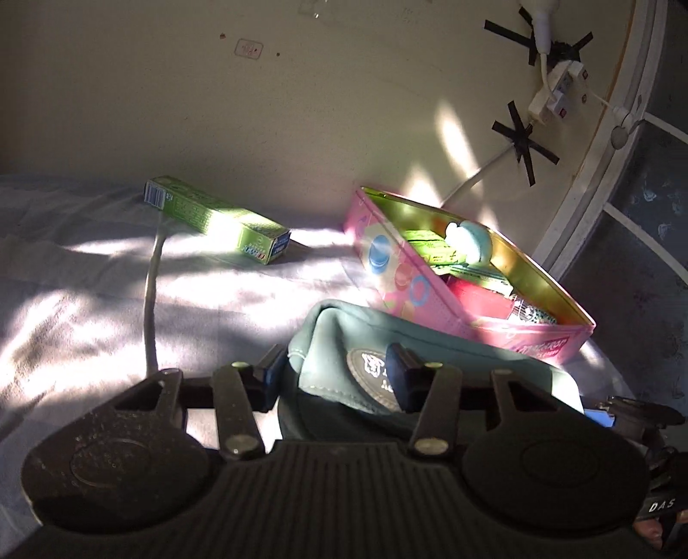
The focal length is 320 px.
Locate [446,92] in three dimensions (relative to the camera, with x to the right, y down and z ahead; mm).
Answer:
(171, -287, 417)

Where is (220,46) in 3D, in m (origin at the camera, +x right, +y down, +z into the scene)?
(-0.143, -0.287, 0.304)

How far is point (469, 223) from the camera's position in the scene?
0.510m

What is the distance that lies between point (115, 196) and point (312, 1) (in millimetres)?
356

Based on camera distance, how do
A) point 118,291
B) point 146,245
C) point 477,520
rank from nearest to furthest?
point 477,520
point 118,291
point 146,245

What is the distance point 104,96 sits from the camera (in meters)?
0.287

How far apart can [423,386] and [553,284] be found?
46.4 cm

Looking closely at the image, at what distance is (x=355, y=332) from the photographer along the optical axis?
160 millimetres

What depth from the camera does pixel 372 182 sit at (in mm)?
489

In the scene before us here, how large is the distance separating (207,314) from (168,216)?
173 millimetres

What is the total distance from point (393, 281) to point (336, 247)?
114 mm

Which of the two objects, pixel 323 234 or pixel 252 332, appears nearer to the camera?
pixel 252 332

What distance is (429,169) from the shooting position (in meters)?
0.499

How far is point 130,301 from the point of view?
217 mm

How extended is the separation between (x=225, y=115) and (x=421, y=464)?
43.0cm

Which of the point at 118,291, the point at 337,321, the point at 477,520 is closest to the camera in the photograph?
the point at 477,520

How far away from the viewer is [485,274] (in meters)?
0.396

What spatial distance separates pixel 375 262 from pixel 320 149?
19.0 cm

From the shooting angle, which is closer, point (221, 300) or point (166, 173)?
point (221, 300)

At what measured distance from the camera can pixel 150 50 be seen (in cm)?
27.6

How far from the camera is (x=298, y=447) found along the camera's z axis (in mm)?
61

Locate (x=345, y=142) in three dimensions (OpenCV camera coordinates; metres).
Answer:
(0.014, -0.195, 0.436)
